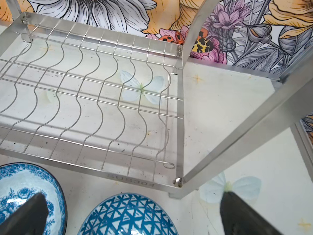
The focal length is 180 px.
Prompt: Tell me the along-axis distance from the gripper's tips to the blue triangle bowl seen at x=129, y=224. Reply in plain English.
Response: In the gripper's forward direction, the gap from the tips to the blue triangle bowl seen at x=129, y=224 measures 62 millimeters.

